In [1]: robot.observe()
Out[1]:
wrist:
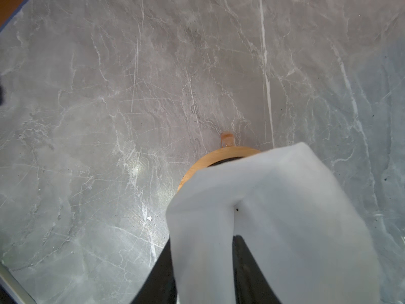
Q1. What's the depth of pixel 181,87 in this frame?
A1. 273 mm

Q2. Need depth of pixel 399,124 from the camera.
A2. 242 mm

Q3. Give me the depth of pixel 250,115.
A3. 261 mm

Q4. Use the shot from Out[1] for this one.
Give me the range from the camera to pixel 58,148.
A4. 283 mm

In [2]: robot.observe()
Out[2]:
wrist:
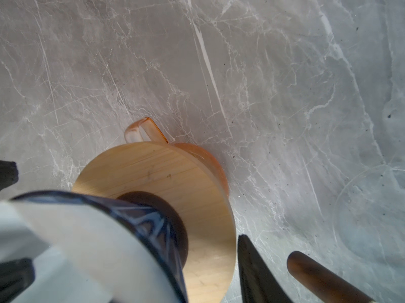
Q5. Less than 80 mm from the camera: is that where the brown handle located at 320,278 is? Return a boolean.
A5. false

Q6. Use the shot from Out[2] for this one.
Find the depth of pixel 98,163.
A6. 117 mm

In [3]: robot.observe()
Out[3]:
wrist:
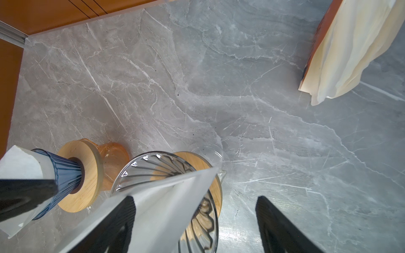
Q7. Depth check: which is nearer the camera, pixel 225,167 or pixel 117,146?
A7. pixel 225,167

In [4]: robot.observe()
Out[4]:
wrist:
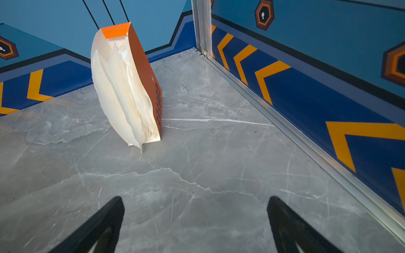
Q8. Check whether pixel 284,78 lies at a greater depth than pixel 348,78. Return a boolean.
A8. true

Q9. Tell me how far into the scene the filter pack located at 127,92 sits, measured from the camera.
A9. 191 mm

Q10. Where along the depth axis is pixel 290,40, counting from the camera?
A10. 230 mm

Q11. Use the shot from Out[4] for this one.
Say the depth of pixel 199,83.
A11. 324 mm

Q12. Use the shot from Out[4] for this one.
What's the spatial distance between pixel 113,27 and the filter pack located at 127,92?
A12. 109 mm

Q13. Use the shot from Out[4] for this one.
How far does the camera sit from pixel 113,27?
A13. 218 mm

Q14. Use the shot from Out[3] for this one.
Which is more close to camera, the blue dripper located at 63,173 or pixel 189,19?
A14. the blue dripper located at 63,173

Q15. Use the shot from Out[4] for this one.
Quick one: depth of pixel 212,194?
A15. 181 mm

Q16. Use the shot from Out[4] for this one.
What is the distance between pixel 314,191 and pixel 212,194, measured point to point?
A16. 122 mm

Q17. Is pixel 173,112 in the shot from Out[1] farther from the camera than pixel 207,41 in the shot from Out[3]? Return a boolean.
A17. false

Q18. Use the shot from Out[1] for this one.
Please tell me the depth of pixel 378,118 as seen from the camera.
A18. 245 mm

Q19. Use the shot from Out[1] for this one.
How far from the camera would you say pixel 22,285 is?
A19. 273 mm

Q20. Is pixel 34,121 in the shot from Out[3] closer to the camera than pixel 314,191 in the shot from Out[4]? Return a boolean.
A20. false

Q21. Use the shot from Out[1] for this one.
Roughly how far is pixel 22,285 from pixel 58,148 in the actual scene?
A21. 197 mm

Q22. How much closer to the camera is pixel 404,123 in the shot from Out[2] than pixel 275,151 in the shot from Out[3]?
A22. 98 mm

